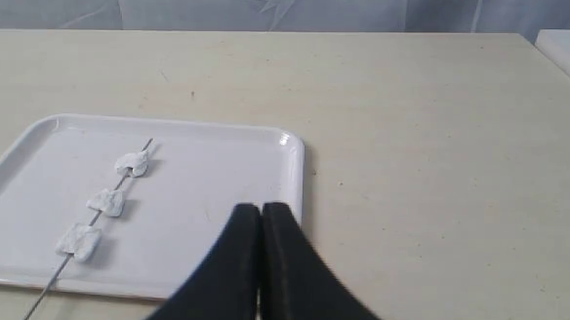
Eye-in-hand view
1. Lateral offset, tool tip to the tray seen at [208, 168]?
Left: 4.6 cm.
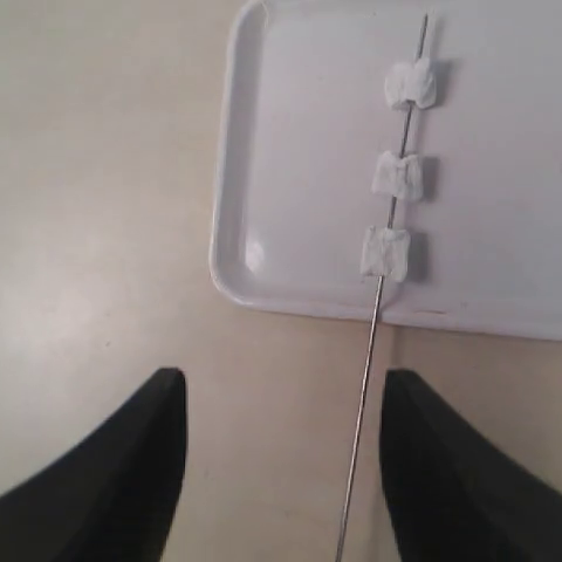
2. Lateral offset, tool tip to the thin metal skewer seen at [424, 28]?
Right: 7.9 cm.
